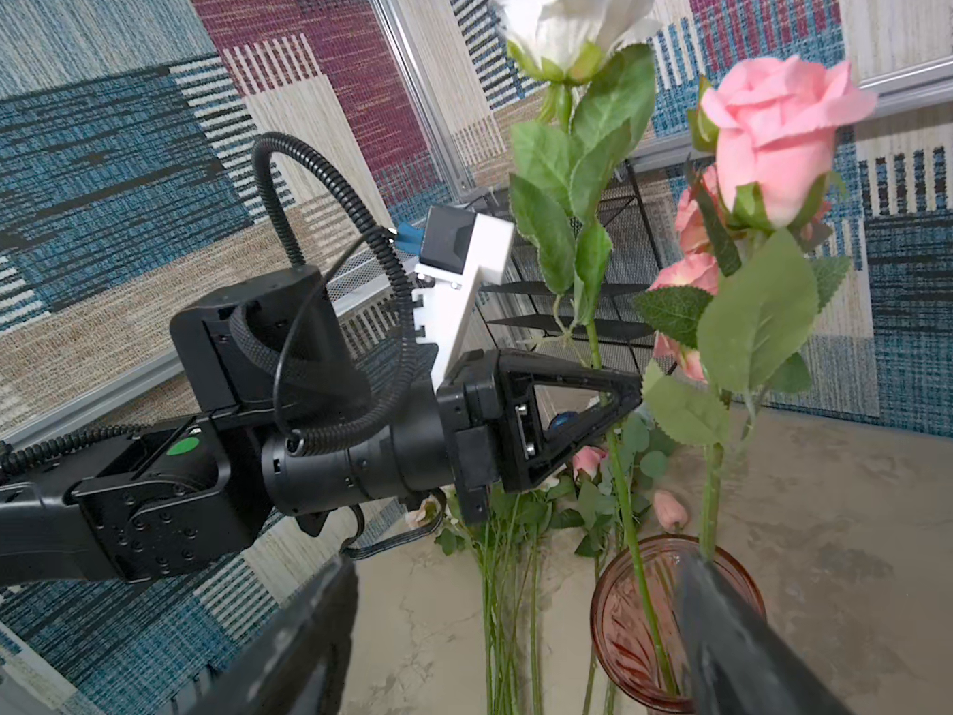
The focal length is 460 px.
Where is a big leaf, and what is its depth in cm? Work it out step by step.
Pixel: (758, 317)
Opposite edges: (705, 369), (809, 265)
Span in the image = √((809 − 705)² + (369 − 265)²) = 147 px
Real span ≈ 6.4 cm
Distance = focal length × real span / span in the image = 460 × 6.4 / 147 = 20.0 cm
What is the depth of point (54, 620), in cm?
57.3
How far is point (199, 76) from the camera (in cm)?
64.5
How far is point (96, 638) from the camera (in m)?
0.601
